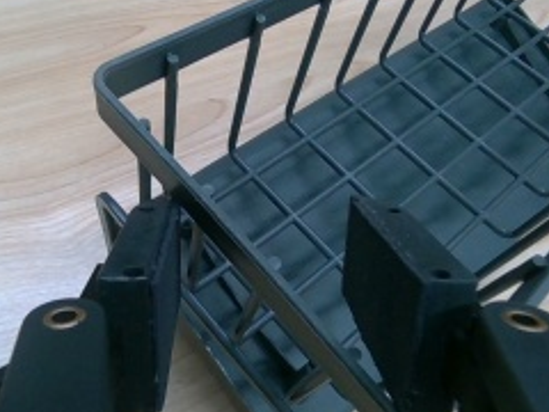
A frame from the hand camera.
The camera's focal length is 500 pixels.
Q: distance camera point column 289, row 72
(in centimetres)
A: 26.2 cm
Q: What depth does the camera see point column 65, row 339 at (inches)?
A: 2.4 in
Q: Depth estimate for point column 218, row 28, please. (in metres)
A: 0.135 m
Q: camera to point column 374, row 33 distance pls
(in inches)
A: 11.7 in
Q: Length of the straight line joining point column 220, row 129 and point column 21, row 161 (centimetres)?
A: 9.0 cm
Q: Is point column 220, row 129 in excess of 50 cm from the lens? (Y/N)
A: N
